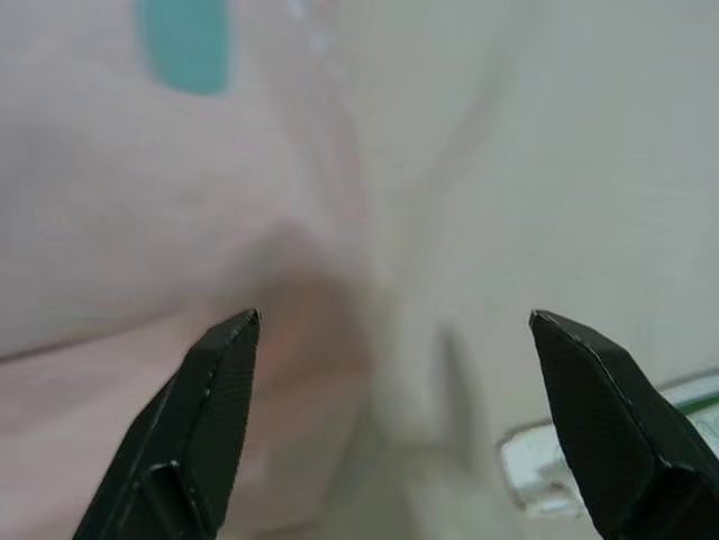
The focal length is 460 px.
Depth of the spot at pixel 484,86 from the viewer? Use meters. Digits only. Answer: 0.263
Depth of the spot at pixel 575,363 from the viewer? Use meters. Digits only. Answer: 0.089
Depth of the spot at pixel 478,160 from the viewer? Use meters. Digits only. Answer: 0.244
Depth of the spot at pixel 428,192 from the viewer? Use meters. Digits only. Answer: 0.228
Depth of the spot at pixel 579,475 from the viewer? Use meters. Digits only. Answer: 0.086
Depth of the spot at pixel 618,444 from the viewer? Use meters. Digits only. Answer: 0.074
